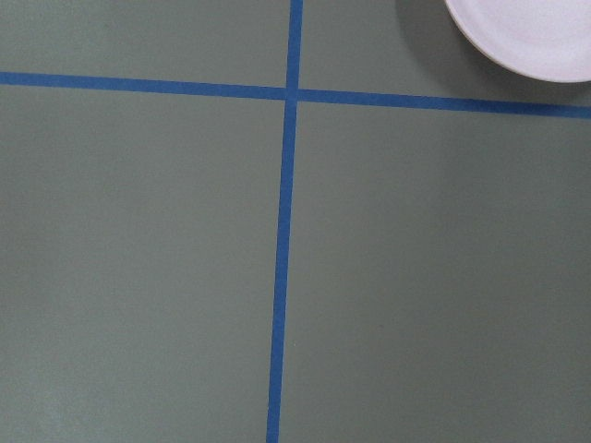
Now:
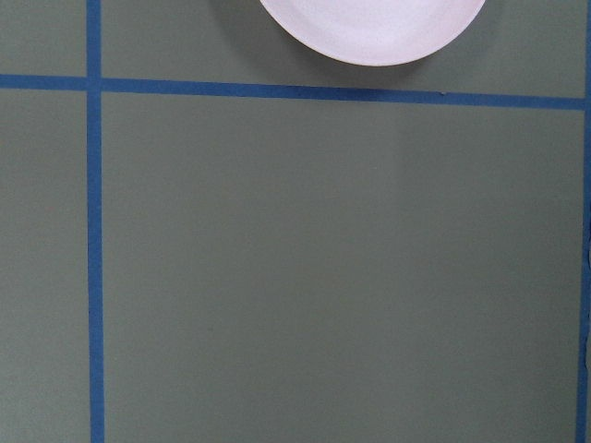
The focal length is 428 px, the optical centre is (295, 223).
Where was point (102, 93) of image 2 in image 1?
[298, 103]
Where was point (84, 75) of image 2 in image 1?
[284, 86]
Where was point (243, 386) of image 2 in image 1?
[408, 382]
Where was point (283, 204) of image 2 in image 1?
[456, 211]
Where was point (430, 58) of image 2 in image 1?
out of view
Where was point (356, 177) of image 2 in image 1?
[529, 188]
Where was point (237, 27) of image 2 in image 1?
[423, 44]
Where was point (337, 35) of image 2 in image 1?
[519, 52]
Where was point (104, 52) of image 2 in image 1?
[303, 66]
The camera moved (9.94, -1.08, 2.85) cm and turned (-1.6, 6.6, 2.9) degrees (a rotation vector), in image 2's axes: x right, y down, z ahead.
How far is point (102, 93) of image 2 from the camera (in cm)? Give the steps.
Match in image 1: (298, 103)
Lens distortion: small
Without the rotation = (298, 103) rotated by (1.6, -6.6, -2.9) degrees = (242, 90)
Disparity in x = 242 - 102 = 140 px
Pixels from centre = 242 - 295 = -53 px
Depth = (focal length * move right - pixels from centre * move ahead) / disparity = (428 * 9.94 - (-53) * 2.85) / 140 = (4254.32 - (-151.05)) / 140 = 4405.37 / 140 = 31.5 cm
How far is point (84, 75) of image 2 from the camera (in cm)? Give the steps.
Match in image 1: (284, 86)
Lens distortion: small
Without the rotation = (284, 86) rotated by (1.6, -6.6, -2.9) degrees = (227, 73)
Disparity in x = 227 - 84 = 143 px
Pixels from centre = 227 - 295 = -68 px
Depth = (focal length * move right - pixels from centre * move ahead) / disparity = (428 * 9.94 - (-68) * 2.85) / 143 = (4254.32 - (-193.8)) / 143 = 4448.12 / 143 = 31.1 cm
